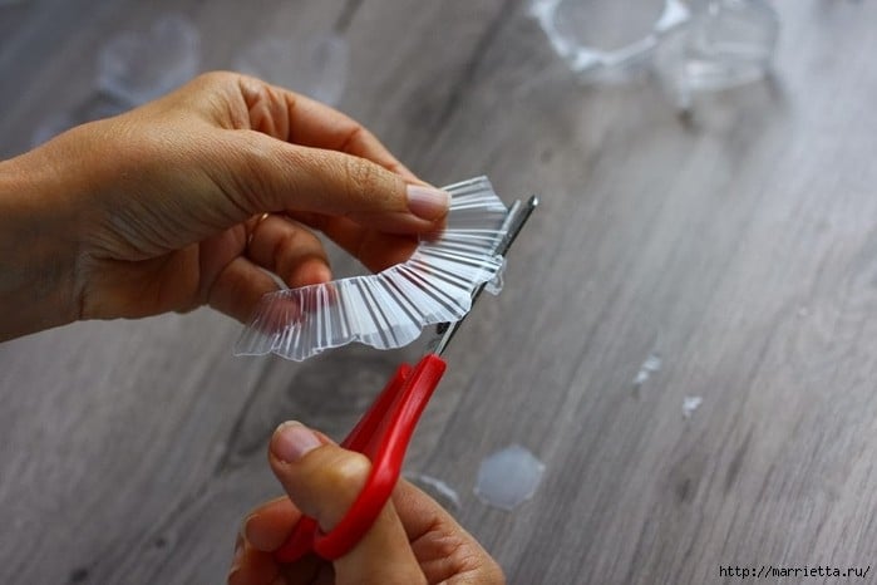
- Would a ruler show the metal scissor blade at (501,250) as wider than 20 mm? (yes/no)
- no
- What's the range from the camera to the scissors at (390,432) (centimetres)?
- roughly 35.7 cm
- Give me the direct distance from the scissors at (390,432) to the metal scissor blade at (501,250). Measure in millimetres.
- roughly 79 mm
